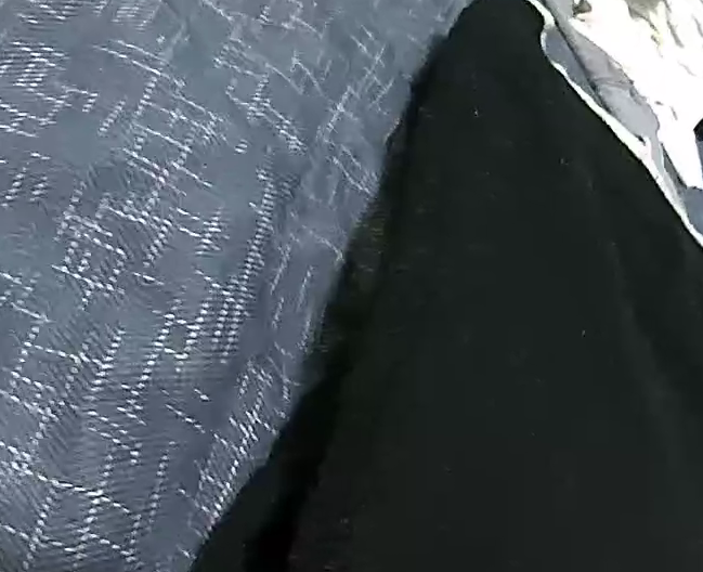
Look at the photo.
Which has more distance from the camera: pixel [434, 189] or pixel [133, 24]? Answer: pixel [434, 189]
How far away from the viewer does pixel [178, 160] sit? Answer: approximately 143 mm
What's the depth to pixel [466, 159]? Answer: approximately 201 mm
